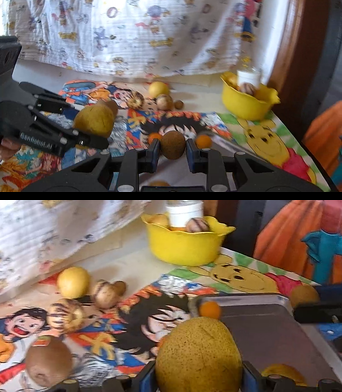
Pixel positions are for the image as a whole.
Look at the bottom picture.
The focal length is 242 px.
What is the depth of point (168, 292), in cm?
45.6
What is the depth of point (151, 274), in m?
0.509
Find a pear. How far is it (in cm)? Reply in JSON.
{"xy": [200, 375], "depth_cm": 11.9}
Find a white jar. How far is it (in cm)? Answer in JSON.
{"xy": [185, 209], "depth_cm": 49.5}
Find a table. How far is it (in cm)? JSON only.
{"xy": [118, 343], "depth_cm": 31.2}
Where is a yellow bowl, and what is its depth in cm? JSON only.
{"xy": [187, 245], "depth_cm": 50.4}
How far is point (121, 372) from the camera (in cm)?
26.7
